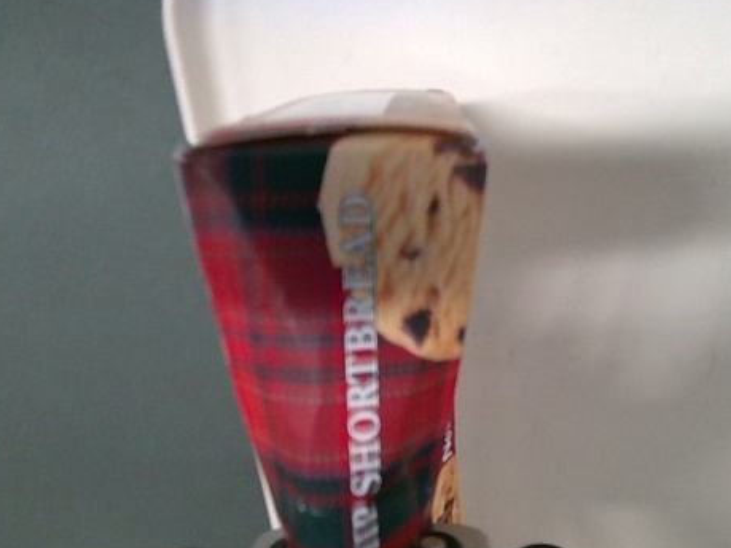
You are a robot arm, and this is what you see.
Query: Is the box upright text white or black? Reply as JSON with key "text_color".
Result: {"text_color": "white"}
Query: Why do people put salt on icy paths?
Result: To melt the ice
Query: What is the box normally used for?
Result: Holding shortbread cookies
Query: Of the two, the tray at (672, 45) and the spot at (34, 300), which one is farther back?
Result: spot at (34, 300)
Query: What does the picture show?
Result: A blurry close-up of a red tartan shortbread box with a chocolate chip cookie pictured on it, against a white surface with a dark grey-green area to the left.
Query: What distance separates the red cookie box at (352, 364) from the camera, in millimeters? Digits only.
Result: 84
